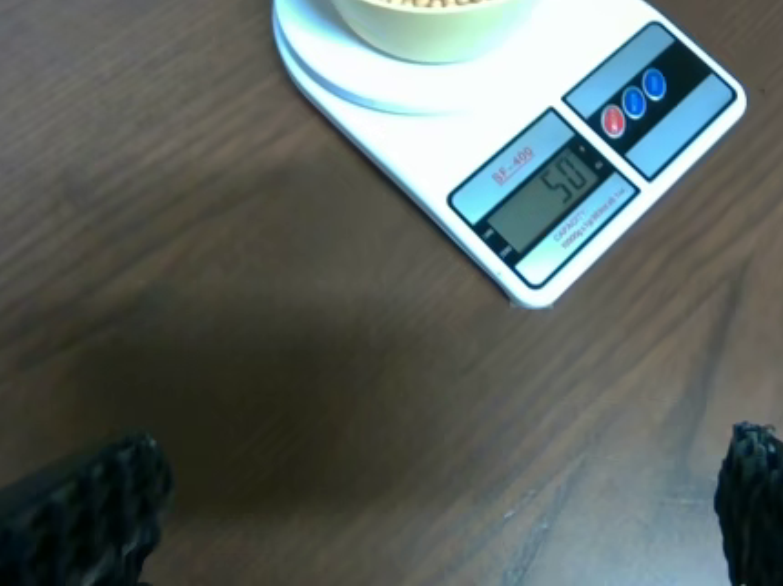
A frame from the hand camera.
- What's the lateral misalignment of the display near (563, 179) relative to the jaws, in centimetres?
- Something like 5.0 cm to the right.
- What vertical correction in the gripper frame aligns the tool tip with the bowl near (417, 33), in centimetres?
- It's 5.1 cm up in the gripper's frame.
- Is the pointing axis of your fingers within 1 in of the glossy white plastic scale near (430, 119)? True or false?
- true
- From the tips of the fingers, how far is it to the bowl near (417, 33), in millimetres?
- Estimated at 176 mm.
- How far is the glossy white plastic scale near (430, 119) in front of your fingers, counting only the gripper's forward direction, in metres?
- I'd say 0.190 m.
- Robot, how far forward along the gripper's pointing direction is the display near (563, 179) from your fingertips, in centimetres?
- Roughly 17.4 cm ahead of the tips.
